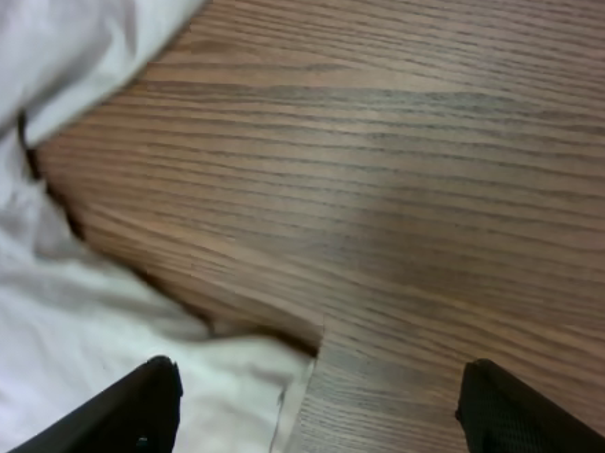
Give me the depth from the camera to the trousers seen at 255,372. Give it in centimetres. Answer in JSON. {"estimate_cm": 30.5}
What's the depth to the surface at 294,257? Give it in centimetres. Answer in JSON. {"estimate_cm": 28.5}
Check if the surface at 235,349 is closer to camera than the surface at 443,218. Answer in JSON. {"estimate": false}
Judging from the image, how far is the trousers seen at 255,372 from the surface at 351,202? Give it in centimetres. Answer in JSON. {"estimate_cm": 13.4}
